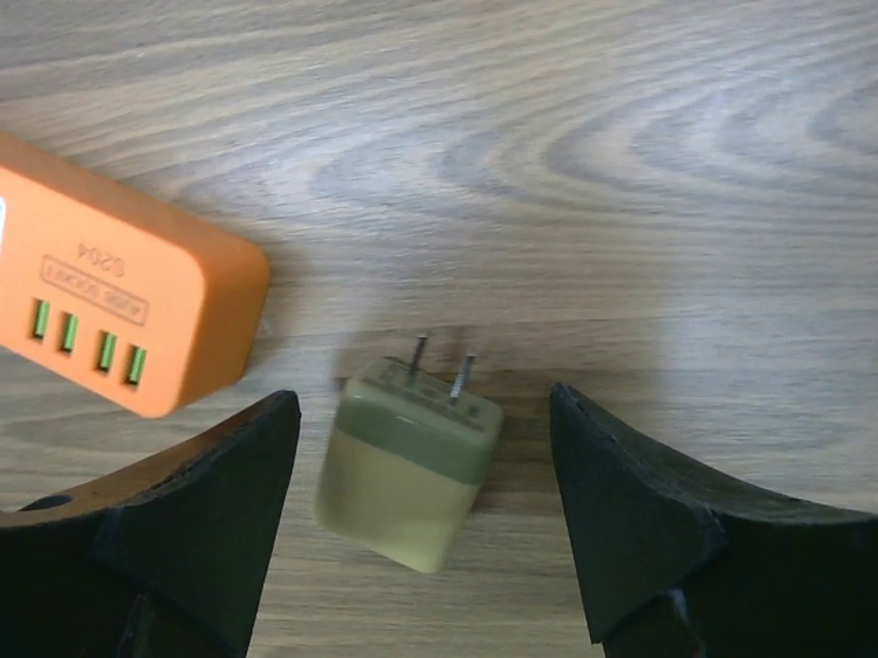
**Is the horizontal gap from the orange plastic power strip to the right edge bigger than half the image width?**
Yes

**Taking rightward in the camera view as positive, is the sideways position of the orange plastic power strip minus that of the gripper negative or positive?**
Negative

